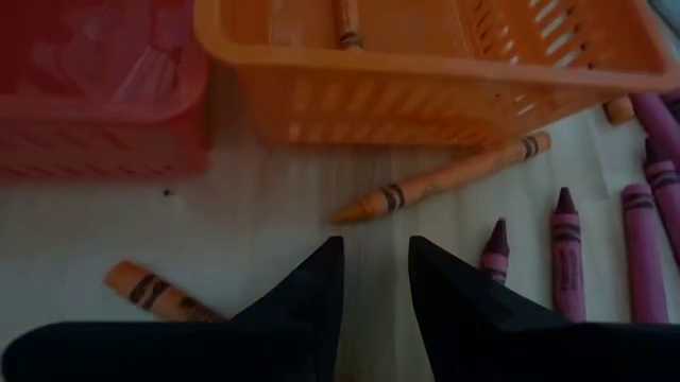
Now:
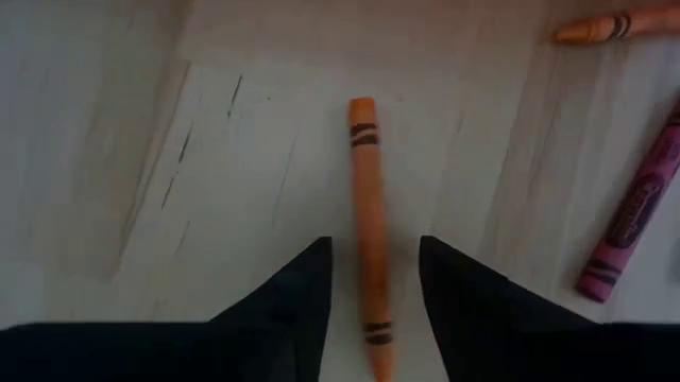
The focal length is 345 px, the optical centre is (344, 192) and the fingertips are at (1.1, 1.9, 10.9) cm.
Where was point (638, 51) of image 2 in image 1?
[426, 209]
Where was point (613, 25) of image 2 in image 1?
[387, 201]
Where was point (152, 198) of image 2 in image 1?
out of view
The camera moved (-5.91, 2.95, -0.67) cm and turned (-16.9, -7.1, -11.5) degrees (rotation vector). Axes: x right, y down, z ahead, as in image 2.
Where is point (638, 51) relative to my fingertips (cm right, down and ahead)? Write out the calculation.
Match in image 1: (426, 209)
Lens distortion: small
Without the rotation = (426, 209) rotated by (16.9, 7.1, 11.5) degrees = (480, 127)
Parallax in x = 480 − 638 = -158 px
Pixels from centre = 480 − 344 = 136 px
Depth = (focal length × move right − pixels from centre × move ahead) / parallax = (345 × (-5.91) − 136 × (-0.67)) / (-158) = (-2038.95 − (-91.12)) / (-158) = -1947.83 / (-158) = 12.3 cm
Right of the camera = (x − centre x) × depth / focal length = (638 − 344) × 12.3 / 345 = 10.5 cm
Down from the camera = (y − centre y) × depth / focal length = (51 − 192) × 12.3 / 345 = -5.0 cm
Offset = (right, down, depth) − fingertips = (10.5, -5.0, 12.3) − (1.1, 1.9, 10.9) = (9.4, -6.9, 1.4) cm
Between the fingers? no
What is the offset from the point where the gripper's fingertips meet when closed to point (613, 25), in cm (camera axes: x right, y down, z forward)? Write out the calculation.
Match in image 1: (387, 201)
Lens distortion: small
Without the rotation = (387, 201) rotated by (16.9, 7.1, 11.5) degrees = (441, 110)
Parallax in x = 441 − 613 = -172 px
Pixels from centre = 441 − 344 = 97 px
Depth = (focal length × move right − pixels from centre × move ahead) / parallax = (345 × (-5.91) − 97 × (-0.67)) / (-172) = (-2038.95 − (-64.99)) / (-172) = -1973.96 / (-172) = 11.5 cm
Right of the camera ≈ 9.1 cm
Down from the camera ≈ -5.7 cm
Offset = (right, down, depth) − fingertips = (9.1, -5.7, 11.5) − (1.1, 1.9, 10.9) = (8.0, -7.6, 0.6) cm
Between the fingers? no
